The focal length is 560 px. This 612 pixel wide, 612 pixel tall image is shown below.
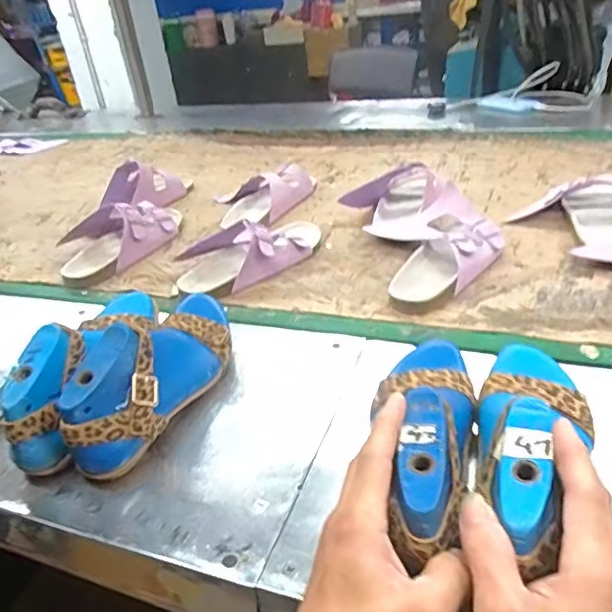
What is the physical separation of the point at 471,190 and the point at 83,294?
2.112 feet

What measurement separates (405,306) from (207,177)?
600 millimetres

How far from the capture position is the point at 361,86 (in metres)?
2.074

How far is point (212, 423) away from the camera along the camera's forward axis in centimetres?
54.1

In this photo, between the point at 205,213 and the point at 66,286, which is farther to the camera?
the point at 205,213

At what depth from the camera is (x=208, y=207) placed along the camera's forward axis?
1006 mm

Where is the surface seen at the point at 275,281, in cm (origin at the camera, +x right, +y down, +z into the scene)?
(-4.1, -3.3, 75.5)

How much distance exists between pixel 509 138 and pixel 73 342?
0.969 m

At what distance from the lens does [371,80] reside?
205.1 cm

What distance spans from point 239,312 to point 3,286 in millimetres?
380

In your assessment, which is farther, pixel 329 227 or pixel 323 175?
pixel 323 175

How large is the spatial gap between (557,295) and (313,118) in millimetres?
1004

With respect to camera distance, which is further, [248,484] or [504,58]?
[504,58]

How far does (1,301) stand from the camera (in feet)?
2.613

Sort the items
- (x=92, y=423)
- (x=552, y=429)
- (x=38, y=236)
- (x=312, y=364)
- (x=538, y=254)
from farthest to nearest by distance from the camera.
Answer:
1. (x=38, y=236)
2. (x=538, y=254)
3. (x=312, y=364)
4. (x=92, y=423)
5. (x=552, y=429)

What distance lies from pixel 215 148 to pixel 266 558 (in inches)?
41.19

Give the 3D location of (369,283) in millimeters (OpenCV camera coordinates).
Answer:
(83, -29, 727)

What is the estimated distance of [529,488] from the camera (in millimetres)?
316

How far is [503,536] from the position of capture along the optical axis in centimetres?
30.0

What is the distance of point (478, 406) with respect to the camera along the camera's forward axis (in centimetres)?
47.0

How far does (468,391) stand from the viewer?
0.469 metres

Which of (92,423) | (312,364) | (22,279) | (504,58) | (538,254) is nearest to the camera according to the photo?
(92,423)

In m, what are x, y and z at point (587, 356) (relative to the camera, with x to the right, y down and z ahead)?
(0.285, 0.051, 0.562)
